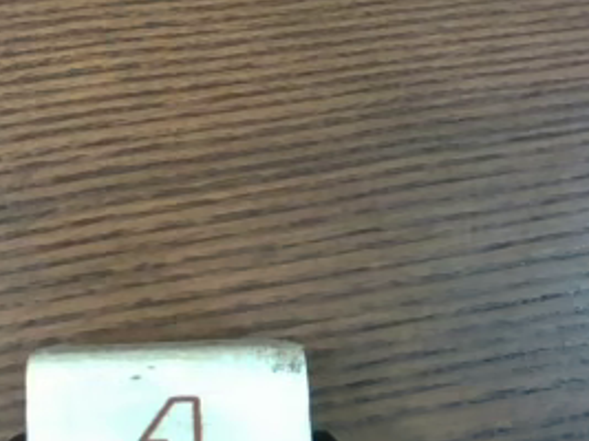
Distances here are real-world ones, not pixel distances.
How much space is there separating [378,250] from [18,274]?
0.056 metres

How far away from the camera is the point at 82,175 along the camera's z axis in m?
0.107

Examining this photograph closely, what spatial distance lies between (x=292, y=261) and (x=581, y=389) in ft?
0.167

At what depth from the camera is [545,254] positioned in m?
0.125

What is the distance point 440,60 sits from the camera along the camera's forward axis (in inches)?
4.91

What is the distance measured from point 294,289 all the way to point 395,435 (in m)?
0.027

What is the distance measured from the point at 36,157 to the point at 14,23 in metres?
0.022

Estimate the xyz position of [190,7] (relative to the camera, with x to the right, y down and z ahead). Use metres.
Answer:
(-0.017, -0.035, 0.115)

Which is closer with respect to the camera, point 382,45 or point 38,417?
point 38,417

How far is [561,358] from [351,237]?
0.128 ft

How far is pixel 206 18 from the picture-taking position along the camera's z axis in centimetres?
11.6

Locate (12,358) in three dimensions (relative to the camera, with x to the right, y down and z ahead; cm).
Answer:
(-4.2, 2.0, 10.1)

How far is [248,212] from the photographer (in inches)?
4.45

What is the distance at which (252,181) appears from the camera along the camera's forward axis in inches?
4.49

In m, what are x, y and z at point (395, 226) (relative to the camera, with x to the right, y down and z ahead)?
(0.016, 0.001, 0.119)

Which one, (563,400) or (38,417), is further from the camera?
(563,400)

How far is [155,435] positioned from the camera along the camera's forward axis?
76 millimetres

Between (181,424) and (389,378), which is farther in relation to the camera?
(389,378)

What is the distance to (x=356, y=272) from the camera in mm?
116

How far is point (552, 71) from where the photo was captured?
130mm
